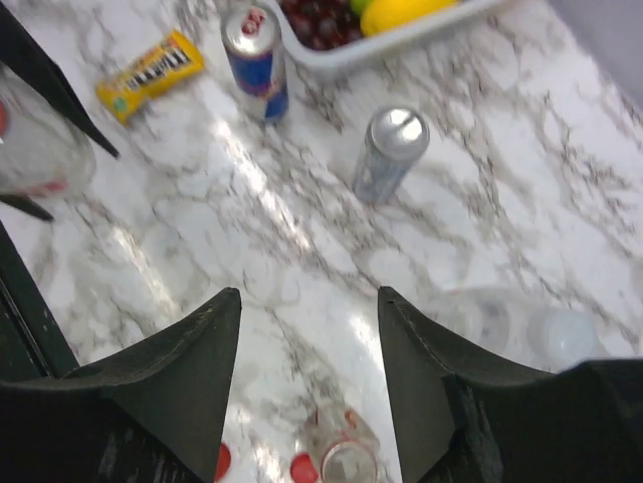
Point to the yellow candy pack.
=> x=151, y=68
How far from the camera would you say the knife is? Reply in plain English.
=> I don't see a knife.
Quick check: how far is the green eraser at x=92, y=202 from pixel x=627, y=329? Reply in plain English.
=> I don't see a green eraser.
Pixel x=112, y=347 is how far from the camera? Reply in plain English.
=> Close to 41.5 cm.
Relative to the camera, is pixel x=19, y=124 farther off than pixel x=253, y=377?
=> no
